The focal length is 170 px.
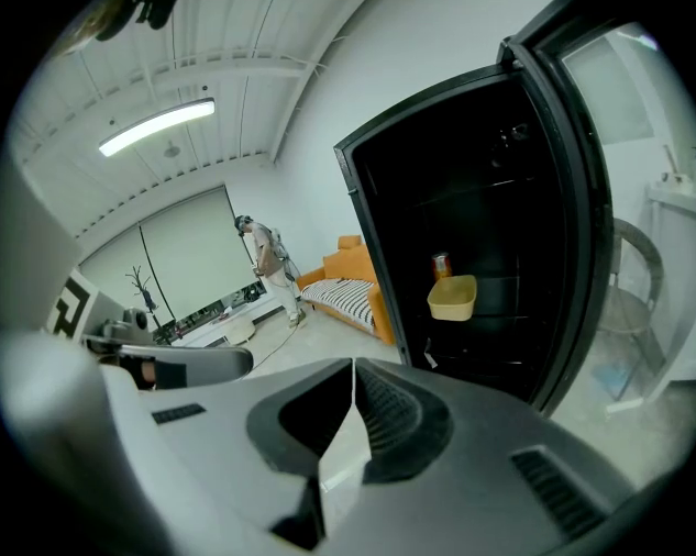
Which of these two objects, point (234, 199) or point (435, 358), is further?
point (234, 199)

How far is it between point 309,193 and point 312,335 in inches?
73.87

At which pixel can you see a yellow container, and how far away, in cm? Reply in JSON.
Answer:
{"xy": [454, 297], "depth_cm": 39.6}

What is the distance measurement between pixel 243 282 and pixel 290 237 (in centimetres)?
113.8

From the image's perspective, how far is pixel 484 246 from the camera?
398mm

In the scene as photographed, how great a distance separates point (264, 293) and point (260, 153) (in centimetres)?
260.3

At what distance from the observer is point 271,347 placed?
1.71 meters

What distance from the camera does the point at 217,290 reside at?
2.37 meters

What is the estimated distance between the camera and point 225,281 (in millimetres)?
2443

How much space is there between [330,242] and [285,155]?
169.5cm

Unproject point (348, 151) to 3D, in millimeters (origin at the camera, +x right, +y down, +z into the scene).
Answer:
(-1, -244, 272)

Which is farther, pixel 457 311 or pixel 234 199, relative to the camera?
pixel 234 199

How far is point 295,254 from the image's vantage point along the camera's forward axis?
9.345ft

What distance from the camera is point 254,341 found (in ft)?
6.54

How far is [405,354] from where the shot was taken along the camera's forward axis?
39.9cm

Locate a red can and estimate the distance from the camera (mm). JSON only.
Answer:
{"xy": [441, 266], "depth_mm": 455}

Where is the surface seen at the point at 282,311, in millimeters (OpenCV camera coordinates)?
(-1144, 583, 2749)

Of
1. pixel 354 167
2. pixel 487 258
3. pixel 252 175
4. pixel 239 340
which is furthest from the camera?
pixel 252 175

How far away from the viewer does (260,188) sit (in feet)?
8.29
